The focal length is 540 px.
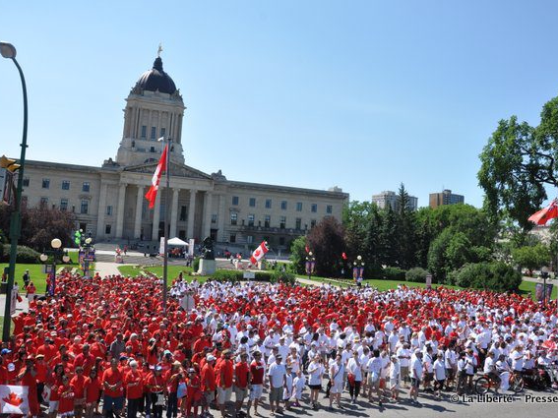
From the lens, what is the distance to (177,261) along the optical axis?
68092 millimetres

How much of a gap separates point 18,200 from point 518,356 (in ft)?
50.0

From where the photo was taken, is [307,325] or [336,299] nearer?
[307,325]

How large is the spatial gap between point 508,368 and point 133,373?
38.0ft

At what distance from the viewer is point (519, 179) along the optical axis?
1580 inches

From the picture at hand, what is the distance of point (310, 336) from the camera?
18.2m

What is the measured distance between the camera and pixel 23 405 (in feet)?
34.2

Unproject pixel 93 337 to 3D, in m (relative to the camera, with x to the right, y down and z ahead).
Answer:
(-4.73, 3.29, 13.94)

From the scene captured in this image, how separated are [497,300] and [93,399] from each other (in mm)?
28662

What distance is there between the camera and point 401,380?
57.6 ft

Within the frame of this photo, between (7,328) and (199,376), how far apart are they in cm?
503

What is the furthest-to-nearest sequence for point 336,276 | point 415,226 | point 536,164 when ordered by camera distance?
1. point 415,226
2. point 336,276
3. point 536,164

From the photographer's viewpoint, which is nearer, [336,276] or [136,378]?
[136,378]

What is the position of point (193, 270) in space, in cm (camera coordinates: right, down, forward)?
(-835, 605, 5313)

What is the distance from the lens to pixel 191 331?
16673 mm

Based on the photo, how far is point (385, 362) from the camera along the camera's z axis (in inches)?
605

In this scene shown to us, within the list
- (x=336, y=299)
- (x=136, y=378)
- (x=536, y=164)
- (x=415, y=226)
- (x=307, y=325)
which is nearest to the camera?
(x=136, y=378)

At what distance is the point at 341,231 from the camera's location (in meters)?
63.5

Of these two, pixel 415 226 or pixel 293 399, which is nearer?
pixel 293 399

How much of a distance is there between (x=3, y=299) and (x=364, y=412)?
82.6 ft

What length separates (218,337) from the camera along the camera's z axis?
1730cm

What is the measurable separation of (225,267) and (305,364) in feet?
157

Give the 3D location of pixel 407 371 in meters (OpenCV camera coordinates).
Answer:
(4.09, 5.16, 17.20)
